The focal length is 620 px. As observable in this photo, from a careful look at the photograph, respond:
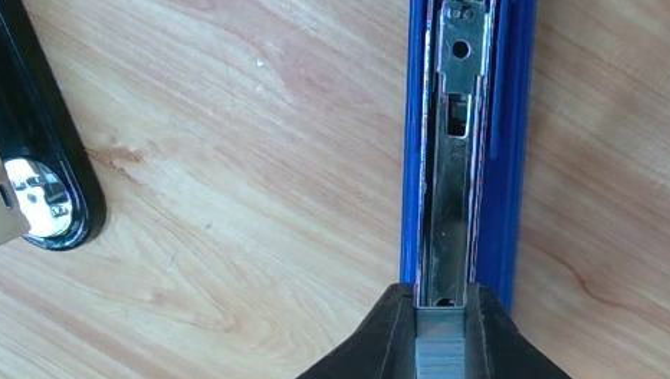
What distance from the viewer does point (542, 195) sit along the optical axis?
175mm

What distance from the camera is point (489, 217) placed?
0.160 metres

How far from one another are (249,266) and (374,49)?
0.285 feet

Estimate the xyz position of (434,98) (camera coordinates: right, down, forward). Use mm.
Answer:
(23, -21, 142)

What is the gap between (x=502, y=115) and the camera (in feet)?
0.496

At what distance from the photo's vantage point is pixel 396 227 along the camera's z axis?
0.194 metres

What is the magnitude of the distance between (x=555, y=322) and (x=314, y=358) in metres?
0.087

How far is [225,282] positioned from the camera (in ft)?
0.730

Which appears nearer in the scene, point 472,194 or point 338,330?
point 472,194

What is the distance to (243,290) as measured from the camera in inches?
8.72

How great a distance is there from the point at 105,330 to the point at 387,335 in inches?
6.86

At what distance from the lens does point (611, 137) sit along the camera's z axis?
0.163m

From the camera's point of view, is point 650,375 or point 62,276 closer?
point 650,375

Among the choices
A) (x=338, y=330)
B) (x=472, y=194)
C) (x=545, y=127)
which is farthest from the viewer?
(x=338, y=330)

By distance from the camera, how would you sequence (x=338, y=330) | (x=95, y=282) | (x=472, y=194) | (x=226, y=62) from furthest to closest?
(x=95, y=282) > (x=338, y=330) > (x=226, y=62) > (x=472, y=194)

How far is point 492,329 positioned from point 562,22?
9.3 centimetres

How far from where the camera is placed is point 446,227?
14.9 centimetres

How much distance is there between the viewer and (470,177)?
14.5 centimetres

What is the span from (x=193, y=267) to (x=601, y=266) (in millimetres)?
138

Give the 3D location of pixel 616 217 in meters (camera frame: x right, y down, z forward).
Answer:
(0.082, 0.008, 0.170)

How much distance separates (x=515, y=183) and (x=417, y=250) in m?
0.034

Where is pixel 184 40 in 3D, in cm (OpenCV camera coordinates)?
(-4.3, -4.4, 19.5)
